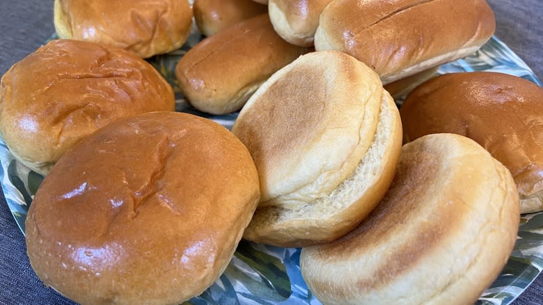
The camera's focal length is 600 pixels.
| the soft dinner roll seen at [319, 148] depth value | 0.262 metres |
| point [198, 170] camera distance | 0.264 metres |
| real distance point [198, 170] to the soft dinner roll seen at [319, 148] | 0.054 metres |
| point [248, 76] depth (from camera) | 0.367 metres |
| distance camera to point [223, 193] | 0.261 metres |
| viewer distance to point [429, 32] | 0.316 metres |
| point [223, 193] to point [429, 32] dist | 0.142 metres |
